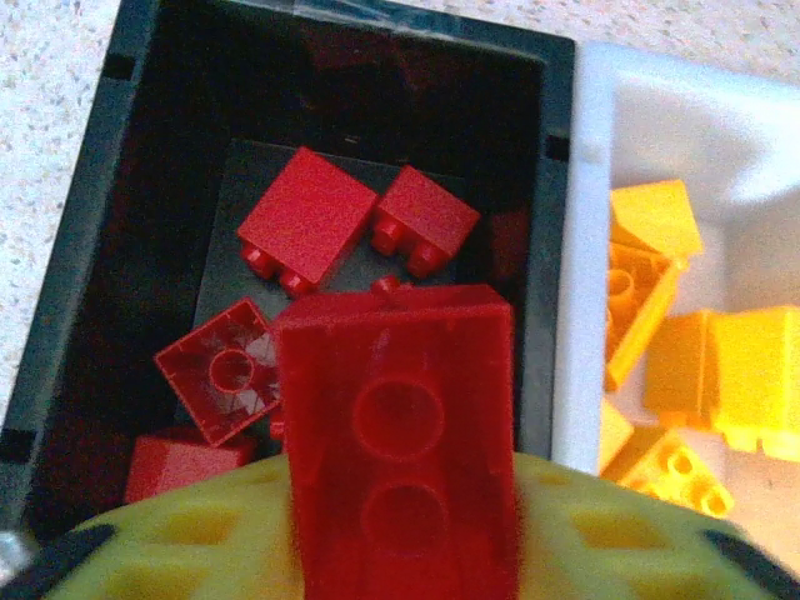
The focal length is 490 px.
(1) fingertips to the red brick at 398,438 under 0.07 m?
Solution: yep
